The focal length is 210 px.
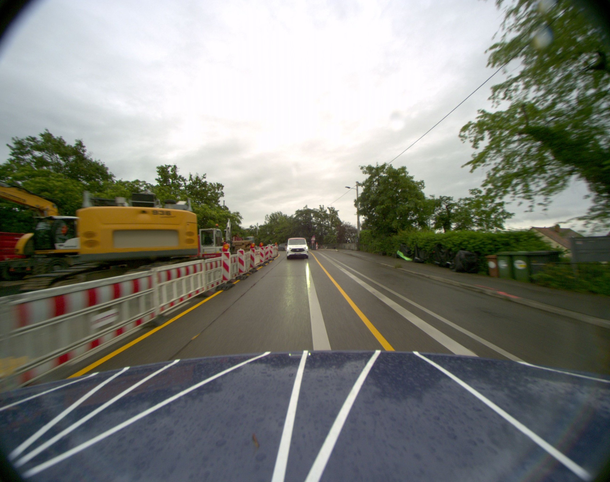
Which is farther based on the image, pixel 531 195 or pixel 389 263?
pixel 389 263

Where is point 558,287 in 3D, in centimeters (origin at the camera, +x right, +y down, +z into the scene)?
(691, 121, 587)

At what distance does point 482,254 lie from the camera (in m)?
8.95

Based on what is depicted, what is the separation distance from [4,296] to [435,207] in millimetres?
24390

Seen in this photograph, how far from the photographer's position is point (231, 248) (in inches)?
545

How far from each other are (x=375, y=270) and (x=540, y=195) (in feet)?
23.9

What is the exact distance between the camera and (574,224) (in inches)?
327

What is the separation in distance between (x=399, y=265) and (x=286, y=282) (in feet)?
25.2

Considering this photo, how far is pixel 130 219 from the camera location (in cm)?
609

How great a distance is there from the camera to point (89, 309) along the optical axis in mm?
3049

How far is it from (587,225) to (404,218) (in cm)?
950

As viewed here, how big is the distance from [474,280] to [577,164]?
5.60m

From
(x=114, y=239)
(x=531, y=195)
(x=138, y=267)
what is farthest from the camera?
(x=531, y=195)

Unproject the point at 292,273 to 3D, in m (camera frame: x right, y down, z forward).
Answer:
(-0.71, 1.58, 11.37)

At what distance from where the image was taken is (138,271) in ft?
23.7

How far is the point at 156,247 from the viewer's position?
645 cm

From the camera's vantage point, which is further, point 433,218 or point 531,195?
point 433,218

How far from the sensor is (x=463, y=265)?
8910mm

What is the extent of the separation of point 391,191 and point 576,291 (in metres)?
13.5

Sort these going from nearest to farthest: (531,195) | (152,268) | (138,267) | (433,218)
(152,268), (138,267), (531,195), (433,218)

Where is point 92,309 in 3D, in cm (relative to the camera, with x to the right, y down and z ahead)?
(-308, 95, 309)

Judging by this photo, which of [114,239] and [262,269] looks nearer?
[114,239]

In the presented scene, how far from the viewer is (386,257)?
1844 cm
